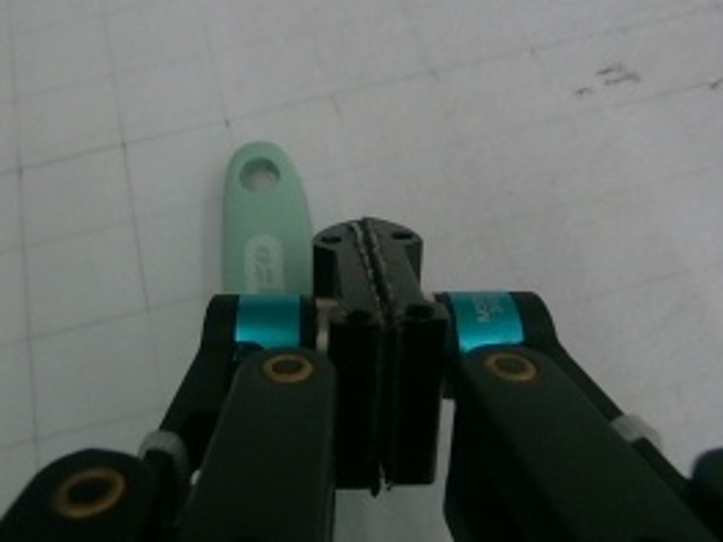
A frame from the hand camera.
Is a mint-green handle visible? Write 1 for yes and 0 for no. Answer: 1
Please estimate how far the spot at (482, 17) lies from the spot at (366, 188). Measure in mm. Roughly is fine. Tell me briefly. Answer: Roughly 53mm.
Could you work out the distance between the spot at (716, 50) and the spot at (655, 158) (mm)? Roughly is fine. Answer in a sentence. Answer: I'd say 32mm.
